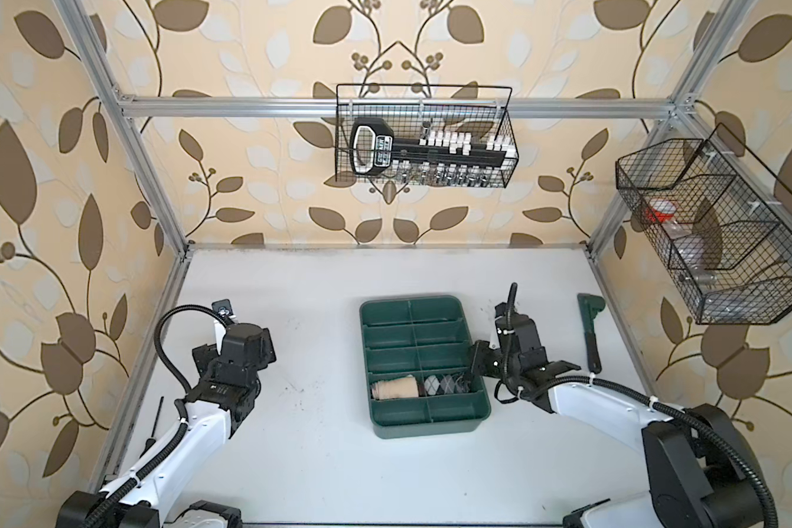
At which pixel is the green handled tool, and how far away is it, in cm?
(589, 305), 108.1 cm
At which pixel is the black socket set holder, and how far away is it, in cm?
(374, 147), 84.9 cm
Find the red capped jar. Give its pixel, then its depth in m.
(661, 210), 0.820 m
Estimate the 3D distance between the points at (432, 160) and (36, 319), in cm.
76.6
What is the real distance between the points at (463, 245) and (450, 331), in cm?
32.1
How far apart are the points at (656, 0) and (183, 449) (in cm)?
107.2
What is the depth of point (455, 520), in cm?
79.2
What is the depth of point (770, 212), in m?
0.695
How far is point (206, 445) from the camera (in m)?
0.551
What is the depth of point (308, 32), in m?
0.837
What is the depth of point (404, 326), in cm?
98.3
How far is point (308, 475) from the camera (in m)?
1.242
